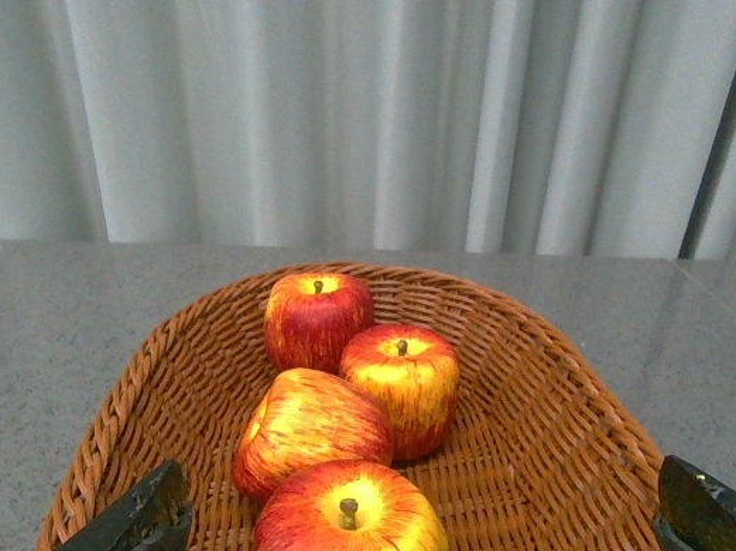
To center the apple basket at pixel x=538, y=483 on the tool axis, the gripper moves 8.1 centimetres to the right and 13.2 centimetres down.
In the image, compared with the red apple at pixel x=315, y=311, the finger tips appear lower.
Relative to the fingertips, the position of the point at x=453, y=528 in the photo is lower.
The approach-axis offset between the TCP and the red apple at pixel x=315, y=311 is 21.5 centimetres.
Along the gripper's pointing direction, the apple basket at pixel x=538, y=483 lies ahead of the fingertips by 13.4 centimetres.
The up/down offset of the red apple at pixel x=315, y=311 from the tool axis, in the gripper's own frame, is 7.6 centimetres down.
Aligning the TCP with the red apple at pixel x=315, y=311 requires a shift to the left.
